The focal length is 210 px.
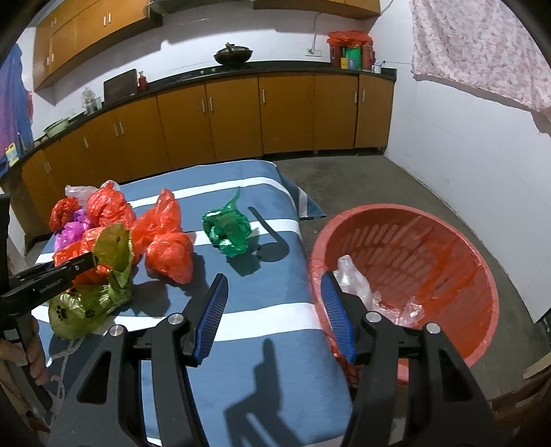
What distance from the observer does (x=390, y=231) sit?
0.325 metres

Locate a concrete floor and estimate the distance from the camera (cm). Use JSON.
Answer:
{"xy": [344, 179], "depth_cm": 140.8}

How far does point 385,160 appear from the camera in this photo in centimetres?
167.8

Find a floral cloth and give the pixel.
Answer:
(482,48)

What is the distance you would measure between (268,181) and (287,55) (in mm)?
1894

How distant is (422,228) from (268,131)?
142.2 cm

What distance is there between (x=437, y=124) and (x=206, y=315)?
1651mm

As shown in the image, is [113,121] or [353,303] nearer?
[353,303]

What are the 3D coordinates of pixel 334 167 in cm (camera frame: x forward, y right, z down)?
(155.0, 45.2, -43.3)

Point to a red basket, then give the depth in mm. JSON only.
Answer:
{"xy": [458, 241], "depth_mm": 244}

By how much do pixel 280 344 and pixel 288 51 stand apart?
2.179 metres

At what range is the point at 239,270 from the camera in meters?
0.222

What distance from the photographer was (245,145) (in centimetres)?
153.7

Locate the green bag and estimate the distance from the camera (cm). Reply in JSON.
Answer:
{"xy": [227, 230], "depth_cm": 21.2}

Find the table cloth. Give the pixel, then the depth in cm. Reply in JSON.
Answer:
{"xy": [241, 344], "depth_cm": 15.6}

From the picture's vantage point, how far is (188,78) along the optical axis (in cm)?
113.2

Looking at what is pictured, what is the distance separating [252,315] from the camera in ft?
0.585

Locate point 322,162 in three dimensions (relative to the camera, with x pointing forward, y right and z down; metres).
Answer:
(1.619, 0.373, -0.488)

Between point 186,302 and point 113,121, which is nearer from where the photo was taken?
point 186,302

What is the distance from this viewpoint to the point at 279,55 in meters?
1.521

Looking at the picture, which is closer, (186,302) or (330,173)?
(186,302)

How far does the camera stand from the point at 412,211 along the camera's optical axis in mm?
296
